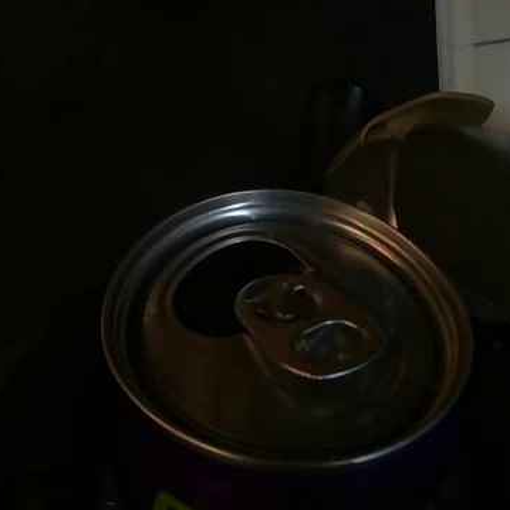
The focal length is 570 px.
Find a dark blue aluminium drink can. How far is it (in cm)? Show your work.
Pixel: (286, 340)
Opposite edges: (118, 383), (463, 383)
Apparent span = 463 − 118 = 345 px
Actual span ≈ 4.2 cm
Depth = focal length × actual span ÷ apparent span = 570 × 4.2 ÷ 345 = 6.9 cm
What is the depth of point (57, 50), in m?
0.52
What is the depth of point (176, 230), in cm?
8.8
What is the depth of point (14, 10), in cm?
51.3
